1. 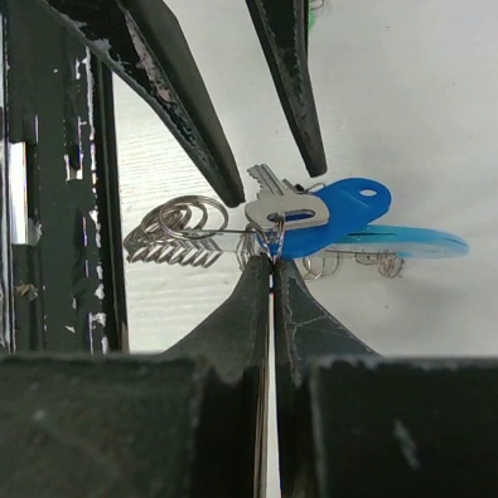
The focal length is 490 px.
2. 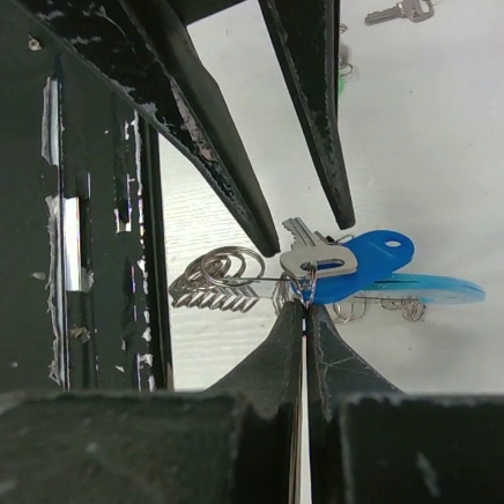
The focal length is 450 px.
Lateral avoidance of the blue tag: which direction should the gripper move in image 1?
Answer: left
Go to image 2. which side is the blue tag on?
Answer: right
